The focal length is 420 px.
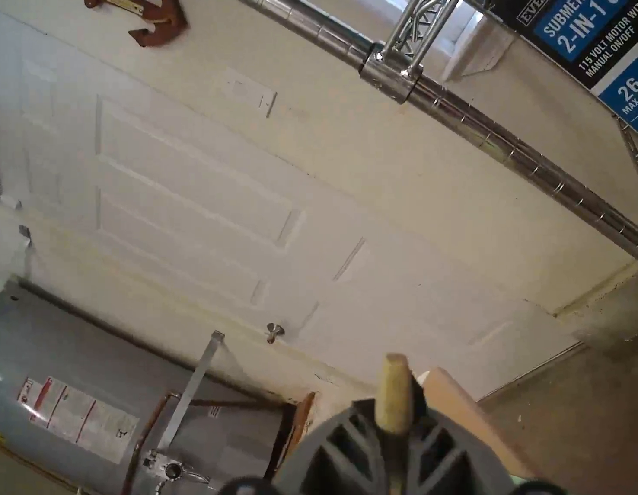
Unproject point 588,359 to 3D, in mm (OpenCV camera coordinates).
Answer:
(830, 339, 1150)

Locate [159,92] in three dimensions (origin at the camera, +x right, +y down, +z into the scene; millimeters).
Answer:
(-387, -375, 1058)

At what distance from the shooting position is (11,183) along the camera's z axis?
154.3 centimetres

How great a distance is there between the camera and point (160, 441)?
154.0 centimetres

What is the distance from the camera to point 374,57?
317 millimetres

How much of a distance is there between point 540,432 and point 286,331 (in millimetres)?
982

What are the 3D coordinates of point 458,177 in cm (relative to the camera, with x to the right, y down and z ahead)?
(30.7, -16.5, 92.5)

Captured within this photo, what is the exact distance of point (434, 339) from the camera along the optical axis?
1.385 meters

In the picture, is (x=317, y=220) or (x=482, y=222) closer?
(x=482, y=222)

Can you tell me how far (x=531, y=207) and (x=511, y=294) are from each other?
1.050 ft

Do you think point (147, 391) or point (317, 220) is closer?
point (317, 220)

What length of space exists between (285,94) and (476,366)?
1.089 meters

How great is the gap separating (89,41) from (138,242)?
71.0 cm

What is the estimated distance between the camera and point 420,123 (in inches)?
34.32

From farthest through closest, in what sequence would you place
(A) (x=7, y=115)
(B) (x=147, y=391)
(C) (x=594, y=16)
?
1. (B) (x=147, y=391)
2. (A) (x=7, y=115)
3. (C) (x=594, y=16)

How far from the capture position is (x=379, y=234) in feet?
3.752

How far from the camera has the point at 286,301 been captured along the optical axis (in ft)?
4.933

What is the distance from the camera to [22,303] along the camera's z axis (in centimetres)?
176.3

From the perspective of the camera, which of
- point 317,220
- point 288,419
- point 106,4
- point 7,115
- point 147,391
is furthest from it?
point 288,419

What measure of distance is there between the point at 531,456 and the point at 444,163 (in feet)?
3.151

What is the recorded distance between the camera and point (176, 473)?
1.473m

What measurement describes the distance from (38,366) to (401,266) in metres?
1.434

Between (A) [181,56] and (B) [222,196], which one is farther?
(B) [222,196]
